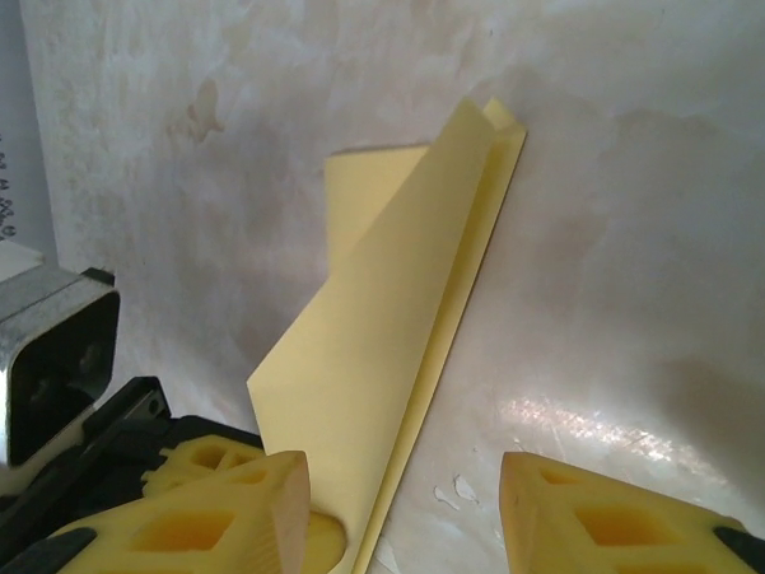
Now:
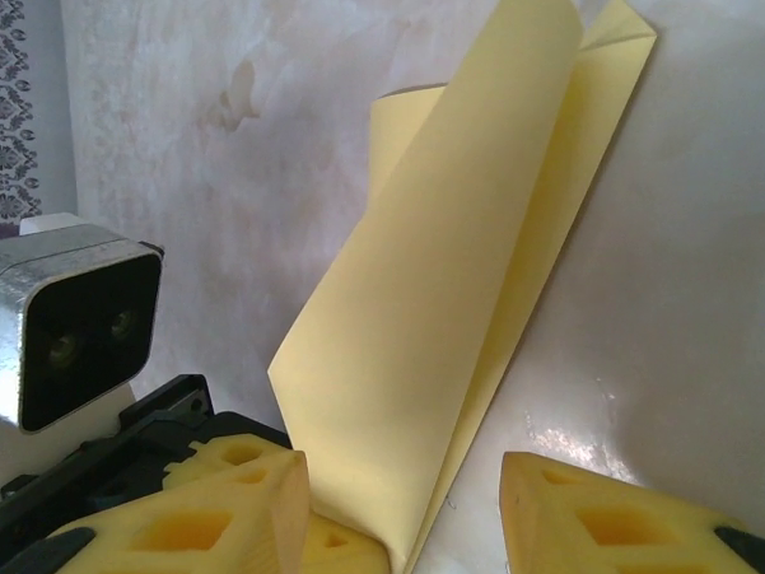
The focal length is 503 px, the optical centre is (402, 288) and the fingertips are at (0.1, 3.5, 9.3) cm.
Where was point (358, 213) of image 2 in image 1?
[311, 216]
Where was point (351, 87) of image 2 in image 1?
[301, 111]
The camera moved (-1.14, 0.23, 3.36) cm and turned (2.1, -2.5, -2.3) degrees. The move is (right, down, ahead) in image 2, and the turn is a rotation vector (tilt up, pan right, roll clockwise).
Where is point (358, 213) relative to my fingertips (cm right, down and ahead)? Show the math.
Same point in image 1: (311, 216)
Lens distortion: small
Without the rotation = (311, 216) rotated by (-2.1, 2.5, 2.3) degrees = (336, 232)
Parallax in x = 336 − 358 = -22 px
Pixels from centre = 336 − 402 = -66 px
Depth = (focal length × move right − pixels from centre × move ahead) ÷ parallax = (503 × (-1.14) − (-66) × 3.36) ÷ (-22) = (-573.42 − (-221.76)) ÷ (-22) = -351.66 ÷ (-22) = 16.0 cm
Right of the camera = (x − centre x) × depth ÷ focal length = (358 − 402) × 16.0 ÷ 503 = -1.4 cm
Down from the camera = (y − centre y) × depth ÷ focal length = (213 − 288) × 16.0 ÷ 503 = -2.4 cm
Offset = (right, down, depth) − fingertips = (-1.4, -2.4, 16.0) − (0.1, 3.5, 9.3) = (-1.5, -5.9, 6.7) cm
Between the fingers? no
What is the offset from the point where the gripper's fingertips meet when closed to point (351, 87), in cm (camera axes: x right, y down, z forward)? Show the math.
Same point in image 1: (301, 111)
Lens distortion: small
Without the rotation = (301, 111) rotated by (-2.1, 2.5, 2.3) degrees = (331, 129)
Parallax in y = 129 − 87 = 42 px
Pixels from centre = 129 − 288 = -159 px
Depth = (focal length × move down − pixels from centre × move ahead) ÷ parallax = (503 × 0.23 − (-159) × 3.36) ÷ 42 = (115.69 − (-534.24)) ÷ 42 = 649.93 ÷ 42 = 15.5 cm
Right of the camera = (x − centre x) × depth ÷ focal length = (351 − 402) × 15.5 ÷ 503 = -1.6 cm
Down from the camera = (y − centre y) × depth ÷ focal length = (87 − 288) × 15.5 ÷ 503 = -6.2 cm
Offset = (right, down, depth) − fingertips = (-1.6, -6.2, 15.5) − (0.1, 3.5, 9.3) = (-1.7, -9.7, 6.2) cm
Between the fingers? no
